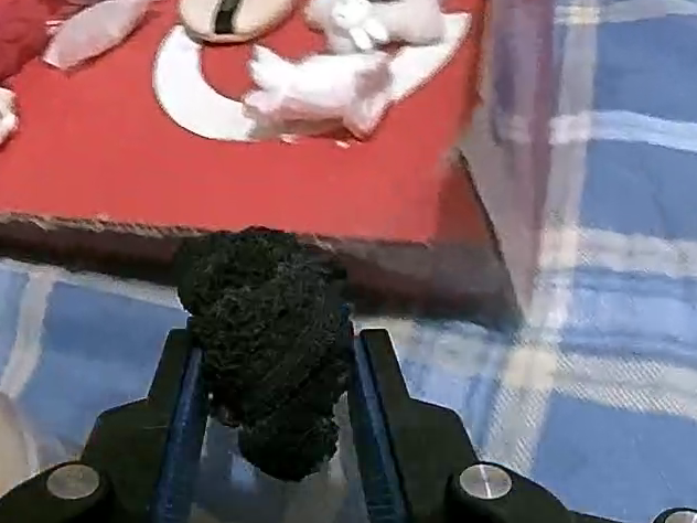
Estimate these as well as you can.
Operator: How much length does the black knitted scrunchie at [263, 298] have? In centimeters, please.
Robot: 4.3 centimeters
